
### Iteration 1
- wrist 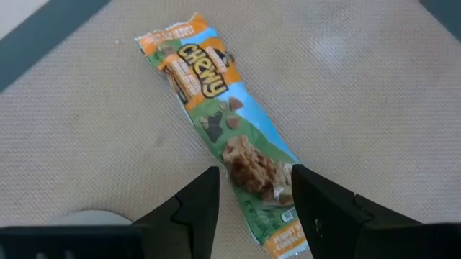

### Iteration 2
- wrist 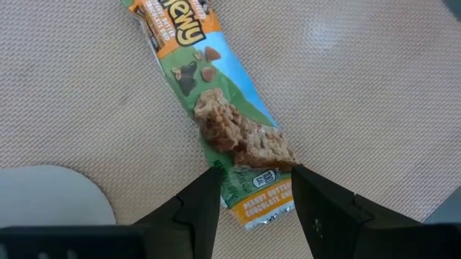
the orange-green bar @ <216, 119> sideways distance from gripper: 1.7 centimetres left
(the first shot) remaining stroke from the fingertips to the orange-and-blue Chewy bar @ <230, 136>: 1.1 centimetres
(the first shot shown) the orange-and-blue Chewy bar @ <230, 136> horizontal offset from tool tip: 1.1 centimetres left
